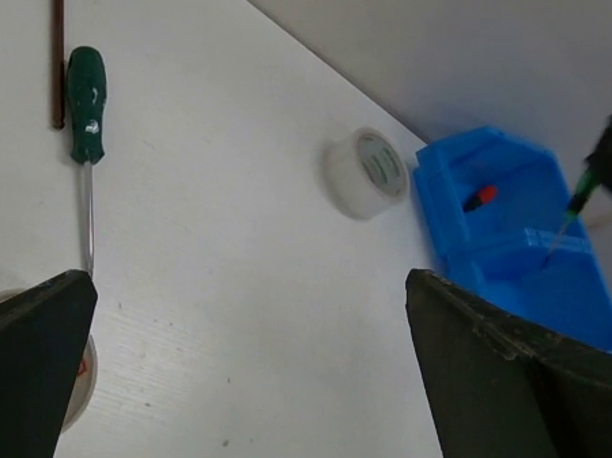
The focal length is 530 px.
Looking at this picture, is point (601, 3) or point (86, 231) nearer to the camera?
point (86, 231)

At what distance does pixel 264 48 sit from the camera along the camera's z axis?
0.611 meters

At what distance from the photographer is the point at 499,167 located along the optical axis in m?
0.807

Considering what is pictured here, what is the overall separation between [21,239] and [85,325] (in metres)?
0.244

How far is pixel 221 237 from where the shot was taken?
0.467 metres

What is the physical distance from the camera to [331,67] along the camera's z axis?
69.9 cm

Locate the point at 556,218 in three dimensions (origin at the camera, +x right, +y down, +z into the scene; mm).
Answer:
(365, -16, 801)

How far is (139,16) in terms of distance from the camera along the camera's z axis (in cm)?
49.6

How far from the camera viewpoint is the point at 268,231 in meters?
0.510

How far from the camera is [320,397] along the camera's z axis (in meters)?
0.478

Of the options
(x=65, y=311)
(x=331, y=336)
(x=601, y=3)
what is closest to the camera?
(x=65, y=311)

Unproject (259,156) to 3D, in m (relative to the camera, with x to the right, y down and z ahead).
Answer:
(-0.048, -0.073, 0.539)

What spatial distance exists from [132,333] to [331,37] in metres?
0.453

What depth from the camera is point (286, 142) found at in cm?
57.7

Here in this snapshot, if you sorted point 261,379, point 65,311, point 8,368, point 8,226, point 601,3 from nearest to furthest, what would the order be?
point 8,368, point 65,311, point 8,226, point 261,379, point 601,3

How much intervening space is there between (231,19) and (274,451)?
17.70 inches

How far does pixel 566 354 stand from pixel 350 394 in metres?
0.438

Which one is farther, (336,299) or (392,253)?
(392,253)

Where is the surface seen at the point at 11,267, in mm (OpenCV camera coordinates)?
(-194, 25, 336)

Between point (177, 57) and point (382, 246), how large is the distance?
308 millimetres

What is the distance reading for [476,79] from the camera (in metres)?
0.709

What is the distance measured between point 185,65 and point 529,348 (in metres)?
0.487

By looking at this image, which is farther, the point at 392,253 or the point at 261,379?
the point at 392,253
